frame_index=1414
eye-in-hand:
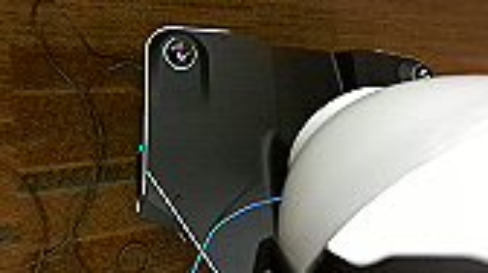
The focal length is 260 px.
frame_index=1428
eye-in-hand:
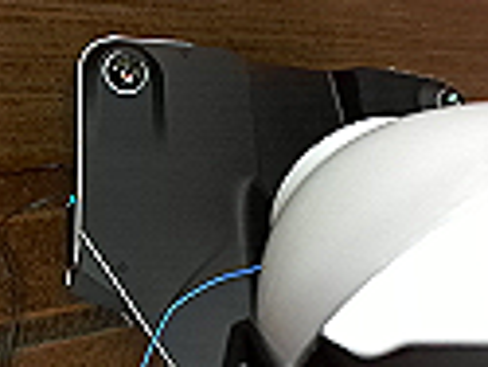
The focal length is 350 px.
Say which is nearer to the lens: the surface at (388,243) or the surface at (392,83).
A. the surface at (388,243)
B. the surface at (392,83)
A. the surface at (388,243)
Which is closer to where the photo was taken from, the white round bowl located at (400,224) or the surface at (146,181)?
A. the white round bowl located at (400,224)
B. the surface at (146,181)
A. the white round bowl located at (400,224)
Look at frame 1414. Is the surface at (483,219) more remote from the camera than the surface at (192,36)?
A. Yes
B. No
B. No
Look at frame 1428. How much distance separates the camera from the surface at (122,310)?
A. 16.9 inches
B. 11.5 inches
A. 16.9 inches
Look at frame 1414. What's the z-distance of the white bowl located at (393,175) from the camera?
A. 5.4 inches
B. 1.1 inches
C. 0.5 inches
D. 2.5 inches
A. 5.4 inches
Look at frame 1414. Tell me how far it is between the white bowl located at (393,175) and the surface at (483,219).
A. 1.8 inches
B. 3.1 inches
A. 1.8 inches
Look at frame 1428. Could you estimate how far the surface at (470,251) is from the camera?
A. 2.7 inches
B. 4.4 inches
B. 4.4 inches
